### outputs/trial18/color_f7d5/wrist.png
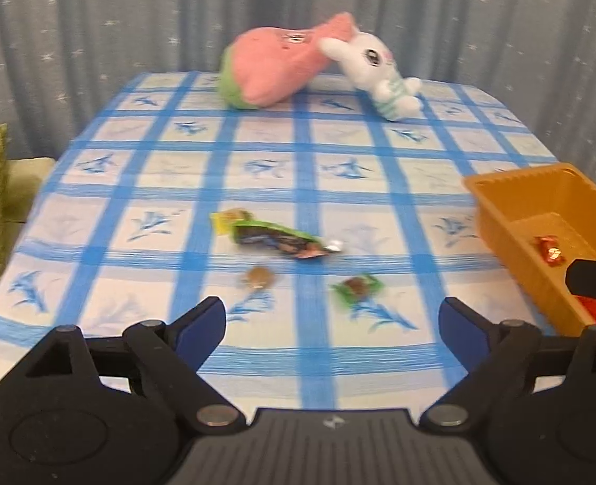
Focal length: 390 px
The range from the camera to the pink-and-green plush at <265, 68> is 22 in.
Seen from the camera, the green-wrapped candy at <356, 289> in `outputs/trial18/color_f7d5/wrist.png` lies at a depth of 14 in.
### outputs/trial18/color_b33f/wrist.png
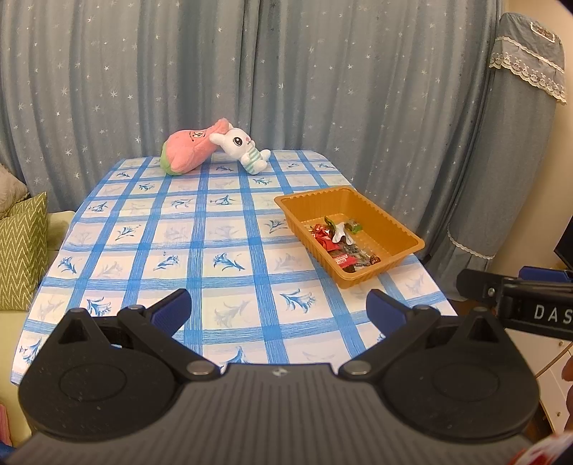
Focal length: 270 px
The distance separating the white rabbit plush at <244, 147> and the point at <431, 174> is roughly 39 in.
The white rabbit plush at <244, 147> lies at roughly 30 in from the camera.
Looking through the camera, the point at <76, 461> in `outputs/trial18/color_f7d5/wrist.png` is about 2 in away.
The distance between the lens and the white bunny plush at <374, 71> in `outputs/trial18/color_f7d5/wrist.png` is 22 in.
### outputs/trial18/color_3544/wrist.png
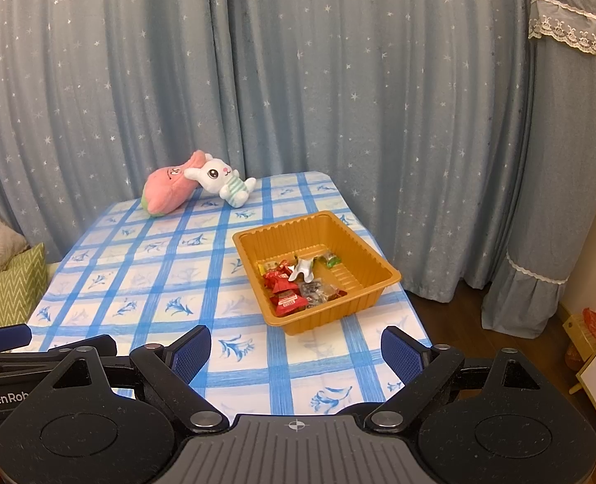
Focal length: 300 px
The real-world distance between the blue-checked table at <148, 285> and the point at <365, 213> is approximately 35 in.
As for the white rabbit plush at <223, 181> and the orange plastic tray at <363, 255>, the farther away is the white rabbit plush.
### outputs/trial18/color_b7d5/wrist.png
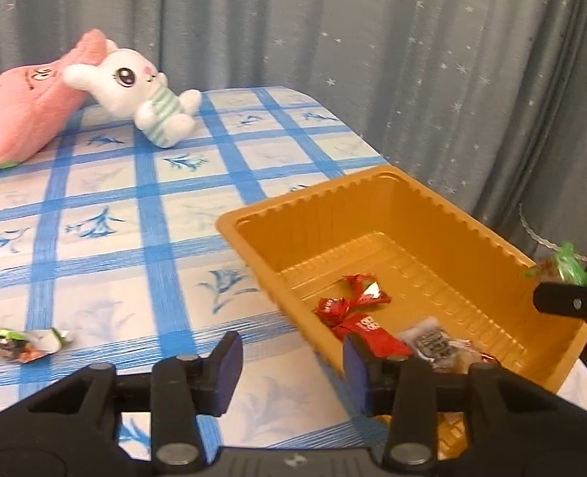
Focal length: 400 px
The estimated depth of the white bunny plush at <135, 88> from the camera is 18 in.
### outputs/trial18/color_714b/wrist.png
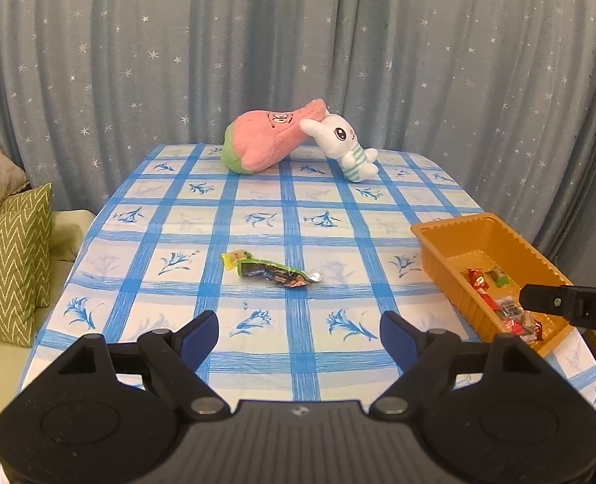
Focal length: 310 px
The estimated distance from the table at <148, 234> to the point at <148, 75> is 21 in.
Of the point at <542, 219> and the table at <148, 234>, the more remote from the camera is the point at <542, 219>.
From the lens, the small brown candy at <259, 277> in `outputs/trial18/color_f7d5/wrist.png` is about 15 in away.
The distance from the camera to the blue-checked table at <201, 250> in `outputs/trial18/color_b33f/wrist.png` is 21 in.
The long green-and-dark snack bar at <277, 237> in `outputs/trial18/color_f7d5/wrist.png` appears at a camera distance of 15 in.
